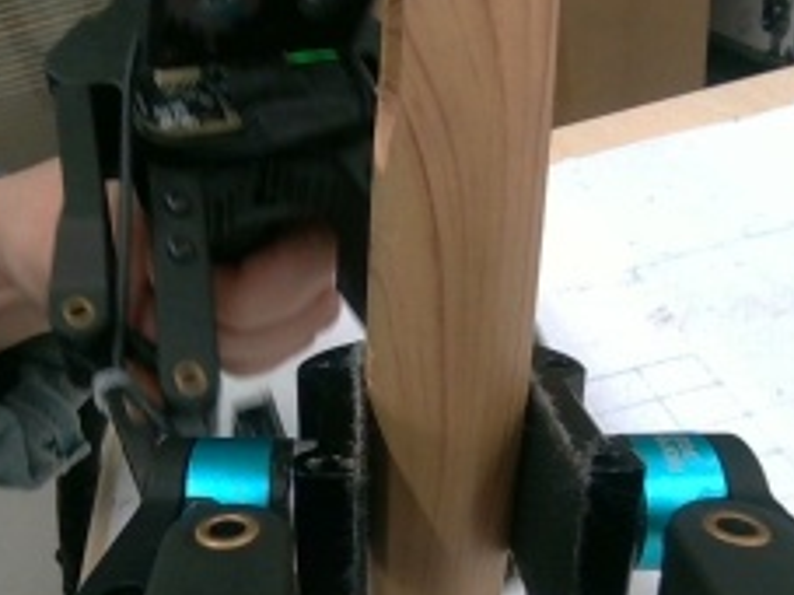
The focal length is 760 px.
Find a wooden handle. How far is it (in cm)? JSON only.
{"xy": [466, 8], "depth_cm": 7.3}
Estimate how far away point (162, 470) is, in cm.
8.6
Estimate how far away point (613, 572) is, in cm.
8.1
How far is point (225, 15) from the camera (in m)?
0.14
